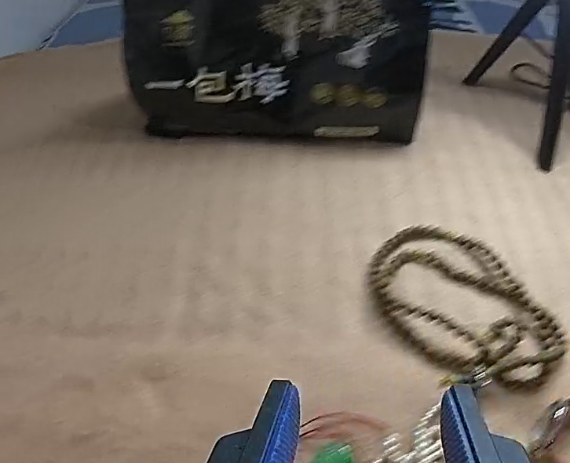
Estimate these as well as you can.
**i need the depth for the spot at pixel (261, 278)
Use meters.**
Close to 0.305 meters.

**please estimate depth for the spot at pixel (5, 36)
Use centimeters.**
It's about 53.0 centimeters away.

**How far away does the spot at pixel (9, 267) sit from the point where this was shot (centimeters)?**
The depth is 32.3 centimeters.

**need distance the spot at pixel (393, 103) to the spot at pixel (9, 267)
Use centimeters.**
approx 31.6 centimeters

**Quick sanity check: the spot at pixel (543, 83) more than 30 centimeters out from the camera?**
yes

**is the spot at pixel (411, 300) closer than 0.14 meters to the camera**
no

